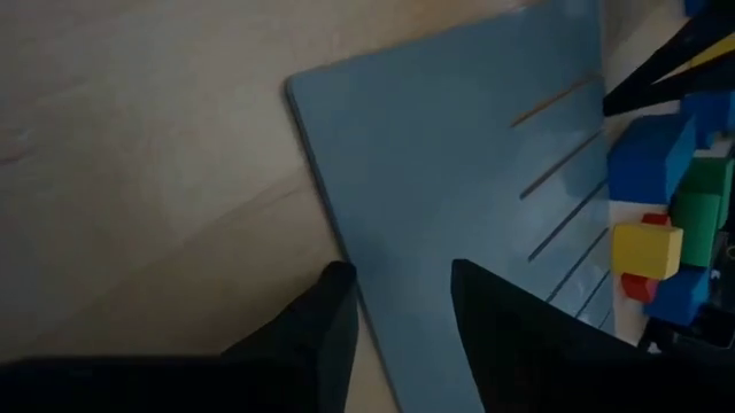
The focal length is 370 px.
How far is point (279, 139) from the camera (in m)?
0.095
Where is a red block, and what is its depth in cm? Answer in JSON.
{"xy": [639, 286], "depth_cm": 26.4}
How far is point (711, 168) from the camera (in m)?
0.324
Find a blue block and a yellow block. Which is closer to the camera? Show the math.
Blue block: at (649, 158), depth ≈ 20.8 cm
Yellow block: at (647, 244), depth ≈ 23.7 cm
Compare the depths: 20.8 < 23.7
Answer: blue block
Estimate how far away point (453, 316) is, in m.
0.144
